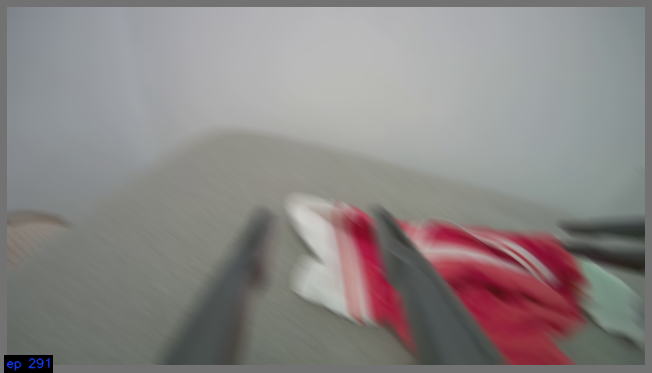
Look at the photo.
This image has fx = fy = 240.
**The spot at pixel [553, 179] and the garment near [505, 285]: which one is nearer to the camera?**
the garment near [505, 285]

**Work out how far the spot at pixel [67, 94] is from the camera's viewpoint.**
53.7cm

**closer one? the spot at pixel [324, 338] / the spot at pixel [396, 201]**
the spot at pixel [324, 338]

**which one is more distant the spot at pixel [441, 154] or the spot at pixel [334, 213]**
the spot at pixel [441, 154]

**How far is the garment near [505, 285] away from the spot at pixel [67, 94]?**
89.0cm

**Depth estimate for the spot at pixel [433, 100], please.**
57.0cm

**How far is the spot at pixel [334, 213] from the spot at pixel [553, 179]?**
70.5cm

